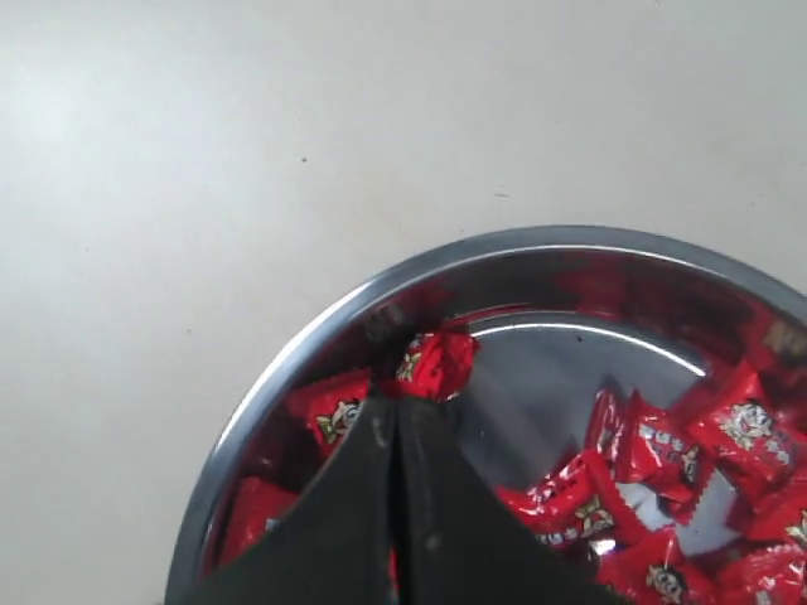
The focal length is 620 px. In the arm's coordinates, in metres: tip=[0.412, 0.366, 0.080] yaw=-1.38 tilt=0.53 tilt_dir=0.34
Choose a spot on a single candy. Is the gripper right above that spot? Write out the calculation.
Single candy: pixel (434, 363)
Spot straight below the gripper: (418, 417)
Gap right in the image ≈ 0.005 m
Gap up in the image ≈ 0.017 m
Image right, in the arm's axes = (cos(yaw), sin(yaw)) = (cos(-1.38), sin(-1.38)) = (0.190, -0.982)
Image up, in the arm's axes = (-sin(yaw), cos(yaw)) = (0.982, 0.190)
Move = gap right × image right + gap up × image up = 0.005 × (0.190, -0.982) + 0.017 × (0.982, 0.190) = (0.018, -0.002) m
New position = tip + move = (0.412, 0.366) + (0.018, -0.002) = (0.430, 0.364) m
Length of the move = √(0.018² + (-0.002)²) = 0.018 m
Lined up (within 0.02 m)? 0.018 < 0.02, so yes
